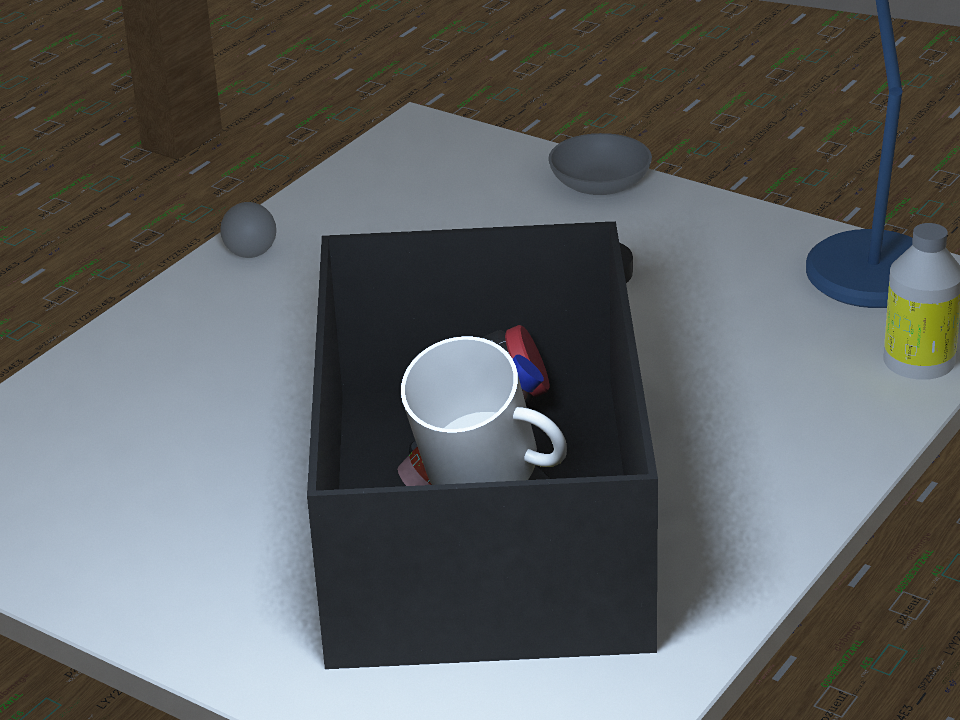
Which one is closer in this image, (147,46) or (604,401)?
(604,401)

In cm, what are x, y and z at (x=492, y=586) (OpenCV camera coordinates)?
(1.0, 17.3, 167.9)

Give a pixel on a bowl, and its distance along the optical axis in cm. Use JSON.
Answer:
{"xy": [600, 163], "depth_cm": 237.3}

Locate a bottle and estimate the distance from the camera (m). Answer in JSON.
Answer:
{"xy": [923, 307], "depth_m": 1.977}

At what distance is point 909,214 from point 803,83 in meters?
0.571

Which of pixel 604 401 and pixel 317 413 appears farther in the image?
pixel 604 401

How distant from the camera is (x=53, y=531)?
6.169ft

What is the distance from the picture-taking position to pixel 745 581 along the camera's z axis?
179.0cm

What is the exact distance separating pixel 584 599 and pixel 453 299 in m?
0.387

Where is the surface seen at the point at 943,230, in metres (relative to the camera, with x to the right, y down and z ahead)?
(0.415, -0.116, 1.970)

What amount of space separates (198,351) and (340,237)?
24.4 centimetres

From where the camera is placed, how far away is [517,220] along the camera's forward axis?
7.511 feet

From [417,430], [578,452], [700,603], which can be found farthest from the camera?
[578,452]

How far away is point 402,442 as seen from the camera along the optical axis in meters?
1.964

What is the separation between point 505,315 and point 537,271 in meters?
0.054

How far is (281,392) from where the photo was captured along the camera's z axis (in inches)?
80.41

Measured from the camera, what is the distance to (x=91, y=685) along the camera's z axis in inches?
122.92

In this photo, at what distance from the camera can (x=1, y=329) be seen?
391.6 cm

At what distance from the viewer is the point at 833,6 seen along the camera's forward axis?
488.1 centimetres
